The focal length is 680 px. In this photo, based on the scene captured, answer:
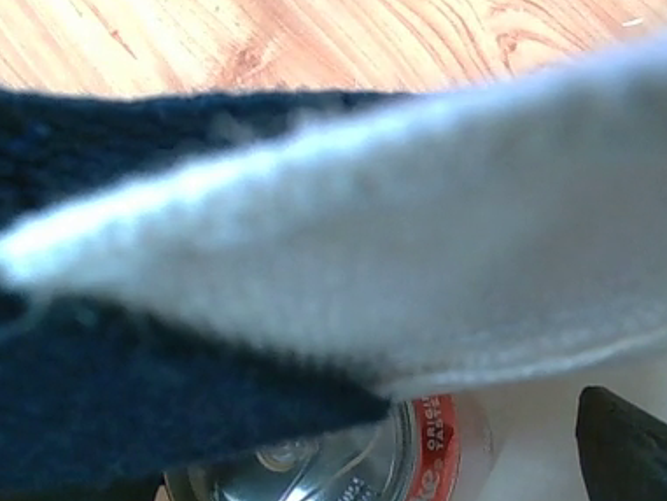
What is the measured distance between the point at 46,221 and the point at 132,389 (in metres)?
0.016

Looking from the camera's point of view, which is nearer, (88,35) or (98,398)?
(98,398)

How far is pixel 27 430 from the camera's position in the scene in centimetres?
6.0

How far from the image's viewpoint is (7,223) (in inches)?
2.23

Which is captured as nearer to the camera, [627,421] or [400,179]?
[400,179]

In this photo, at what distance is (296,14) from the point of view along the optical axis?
0.988 feet

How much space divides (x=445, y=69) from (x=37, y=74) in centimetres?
19.3

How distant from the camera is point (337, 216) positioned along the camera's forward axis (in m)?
0.062

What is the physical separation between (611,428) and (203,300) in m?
0.089

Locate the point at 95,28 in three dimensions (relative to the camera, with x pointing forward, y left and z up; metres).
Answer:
(0.335, 0.108, 0.101)

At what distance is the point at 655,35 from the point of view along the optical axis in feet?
0.816

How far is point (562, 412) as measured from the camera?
0.733 ft

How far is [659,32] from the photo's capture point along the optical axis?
24.9 centimetres

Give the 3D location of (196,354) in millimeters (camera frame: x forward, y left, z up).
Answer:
(64, 13, -10)

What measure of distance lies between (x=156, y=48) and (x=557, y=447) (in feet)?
0.789

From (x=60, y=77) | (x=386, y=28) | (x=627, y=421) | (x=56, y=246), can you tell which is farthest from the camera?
(x=60, y=77)

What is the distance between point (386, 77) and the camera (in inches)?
11.03

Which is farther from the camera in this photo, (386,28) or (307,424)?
(386,28)

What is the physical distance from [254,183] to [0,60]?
1.100 ft

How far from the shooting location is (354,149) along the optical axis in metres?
0.061

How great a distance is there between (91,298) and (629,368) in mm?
204

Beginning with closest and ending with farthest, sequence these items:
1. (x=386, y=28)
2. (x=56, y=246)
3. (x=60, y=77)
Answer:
(x=56, y=246), (x=386, y=28), (x=60, y=77)

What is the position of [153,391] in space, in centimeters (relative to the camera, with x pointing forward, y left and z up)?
(6.3, 1.6, -1.3)
